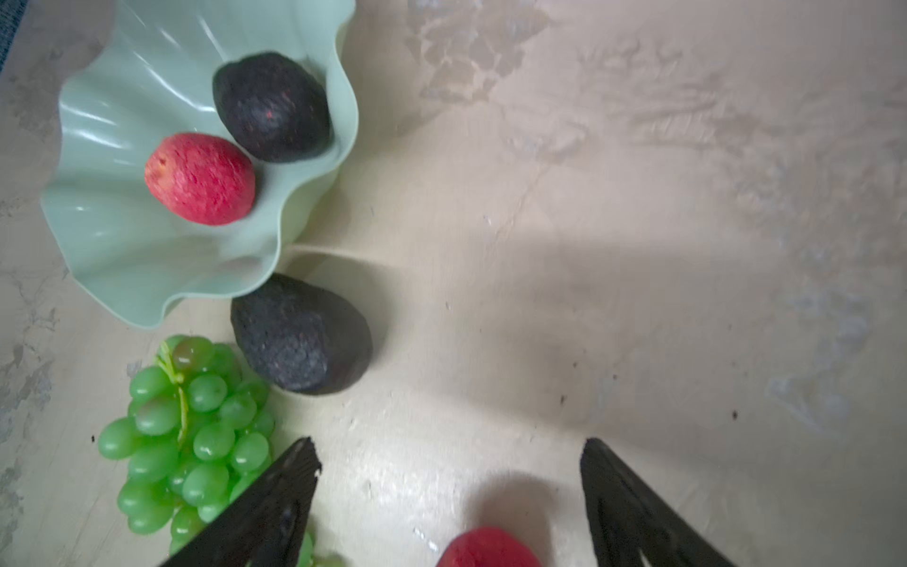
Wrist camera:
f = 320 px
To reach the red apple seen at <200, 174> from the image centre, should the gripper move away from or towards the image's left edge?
towards
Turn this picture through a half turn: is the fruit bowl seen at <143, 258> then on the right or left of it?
right
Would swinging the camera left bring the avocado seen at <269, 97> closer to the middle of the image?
yes
